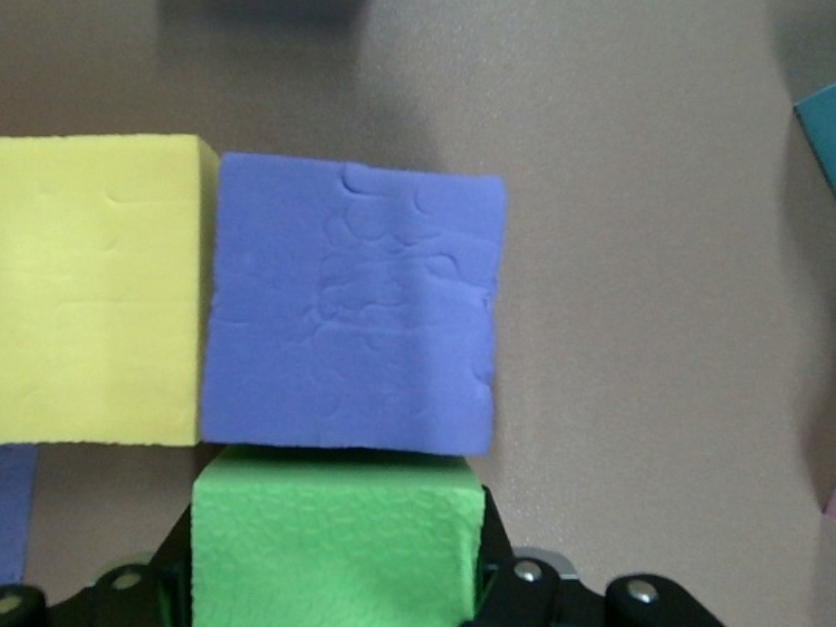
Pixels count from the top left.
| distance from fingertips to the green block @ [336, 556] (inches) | 2 |
